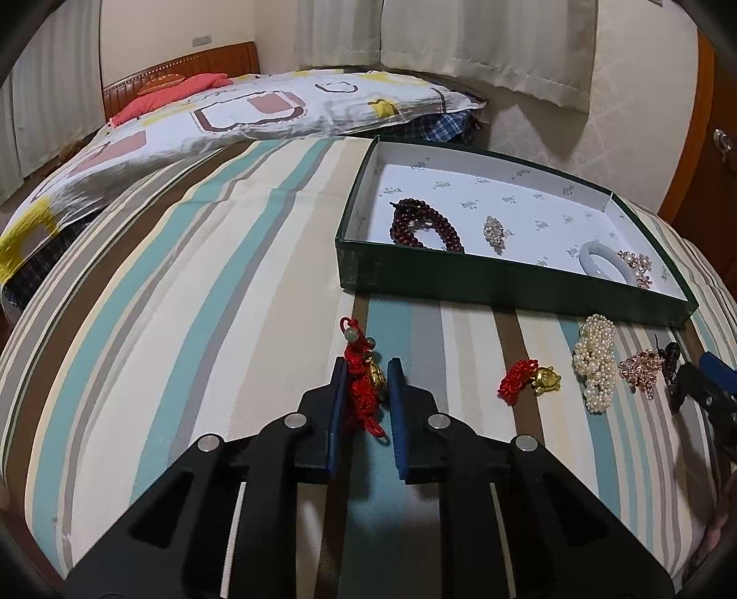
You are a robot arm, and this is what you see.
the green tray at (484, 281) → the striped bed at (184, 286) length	7.4 in
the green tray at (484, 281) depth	5.7 in
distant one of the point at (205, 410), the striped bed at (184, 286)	the striped bed at (184, 286)
